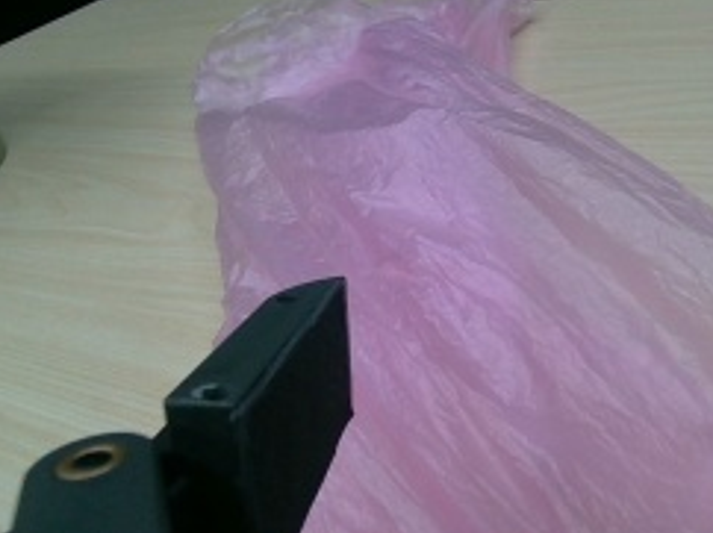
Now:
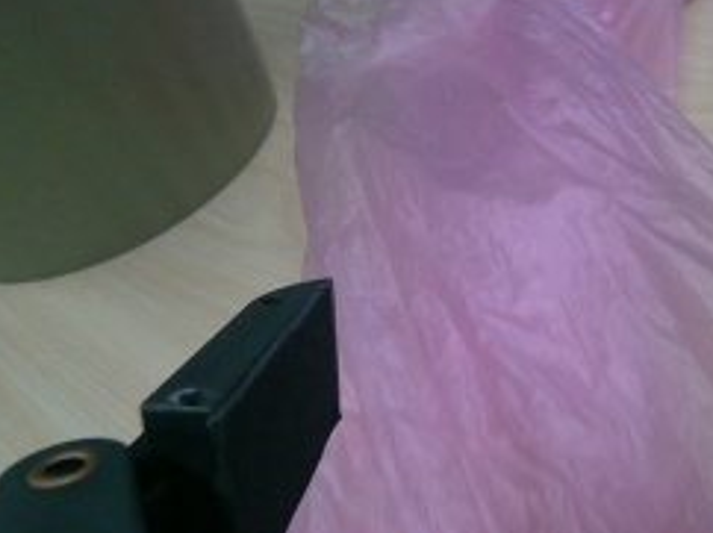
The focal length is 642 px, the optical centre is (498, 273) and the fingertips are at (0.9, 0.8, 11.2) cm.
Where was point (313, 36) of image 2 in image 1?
[206, 88]
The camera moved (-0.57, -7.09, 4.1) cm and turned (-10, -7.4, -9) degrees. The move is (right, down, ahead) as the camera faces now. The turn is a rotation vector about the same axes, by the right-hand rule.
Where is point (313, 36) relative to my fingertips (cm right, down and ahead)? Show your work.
In image 1: (206, 88)
Lens distortion: small
With the camera's turn undone = (206, 88) rotated by (10, 7.4, 9) degrees = (325, -68)
Shift in y = -68 − 36 = -104 px
Pixels from centre = -68 − 273 = -341 px
Depth = (focal length × move down − pixels from centre × move ahead) / shift = (642 × (-7.09) − (-341) × 4.1) / (-104) = (-4551.78 − (-1398.1)) / (-104) = -3153.68 / (-104) = 30.3 cm
Right of the camera = (x − centre x) × depth / focal length = (313 − 498) × 30.3 / 642 = -8.7 cm
Down from the camera = (y − centre y) × depth / focal length = (36 − 273) × 30.3 / 642 = -11.2 cm
From the fingertips = (right, down, depth) − fingertips = (-8.7, -11.2, 30.3) − (0.9, 0.8, 11.2) = (-9.6, -12.0, 19.1) cm
Between the fingers? no
